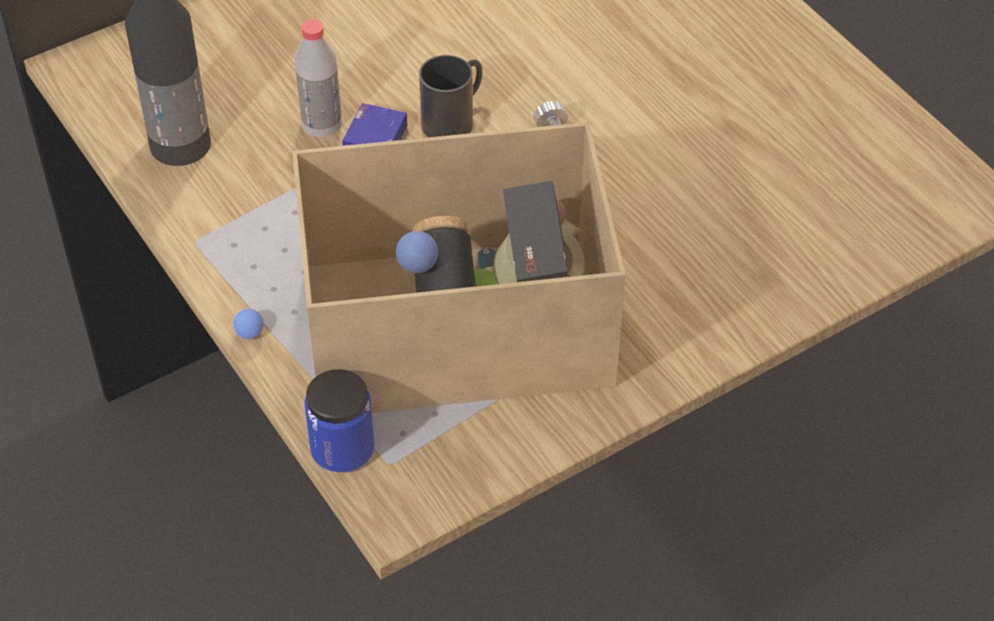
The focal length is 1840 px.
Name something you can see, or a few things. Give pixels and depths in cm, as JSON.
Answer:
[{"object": "bottle", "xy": [318, 82], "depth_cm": 256.8}, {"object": "box", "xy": [375, 126], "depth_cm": 262.7}]

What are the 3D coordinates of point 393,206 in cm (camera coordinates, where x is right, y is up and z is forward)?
(-13.6, 13.7, 241.9)

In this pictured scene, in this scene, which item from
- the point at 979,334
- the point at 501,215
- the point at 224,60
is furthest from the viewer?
the point at 979,334

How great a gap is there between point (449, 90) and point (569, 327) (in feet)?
1.57

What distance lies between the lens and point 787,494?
3.28 m

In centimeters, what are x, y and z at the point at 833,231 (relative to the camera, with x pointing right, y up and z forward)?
(46.4, 10.9, 253.7)

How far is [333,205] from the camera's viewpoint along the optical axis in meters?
2.40

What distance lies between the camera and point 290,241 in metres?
2.52

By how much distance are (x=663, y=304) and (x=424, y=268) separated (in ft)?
1.18

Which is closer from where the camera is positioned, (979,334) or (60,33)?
(60,33)

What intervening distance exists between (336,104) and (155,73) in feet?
0.90

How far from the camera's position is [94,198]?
302.8 centimetres

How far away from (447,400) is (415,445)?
0.249 feet

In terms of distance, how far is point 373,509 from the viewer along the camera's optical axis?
2.24m

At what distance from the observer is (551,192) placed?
2.29 meters

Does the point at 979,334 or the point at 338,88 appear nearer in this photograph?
the point at 338,88

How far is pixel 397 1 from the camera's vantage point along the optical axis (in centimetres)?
283.9

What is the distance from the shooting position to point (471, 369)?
90.30 inches
